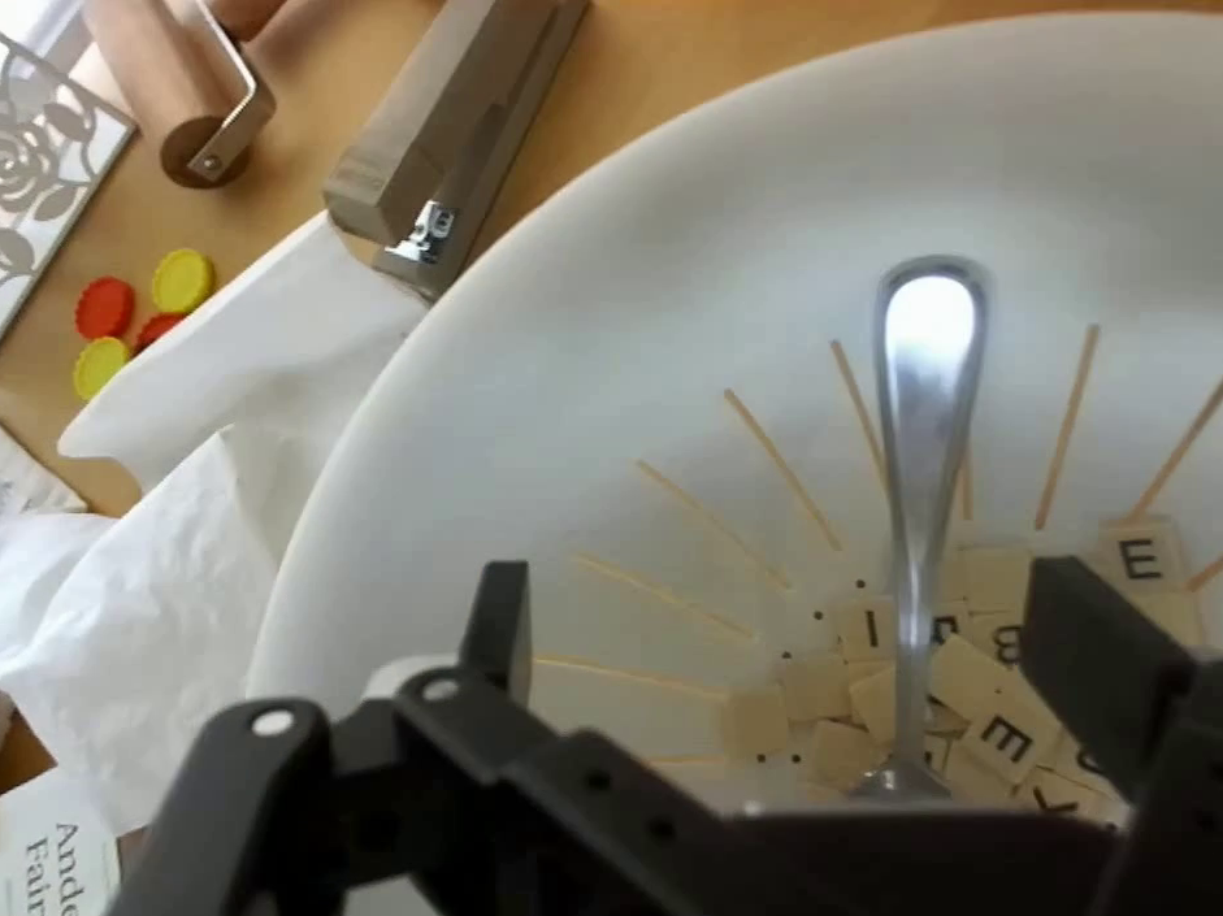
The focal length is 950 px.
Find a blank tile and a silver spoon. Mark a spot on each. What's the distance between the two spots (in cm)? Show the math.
Blank tile: pixel (815, 673), depth ~ 28.5 cm
Silver spoon: pixel (931, 307), depth ~ 20.3 cm
Difference across the image ~ 9.5 cm
Depth difference = 28.5 - 20.3 = 8.2 cm
Straight-line distance = sqrt(difference across the image**2 + depth difference**2) = sqrt(9.5**2 + 8.2**2) = 12.5 cm
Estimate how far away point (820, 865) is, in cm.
8.7
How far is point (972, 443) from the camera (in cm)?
23.9
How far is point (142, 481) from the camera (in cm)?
44.7
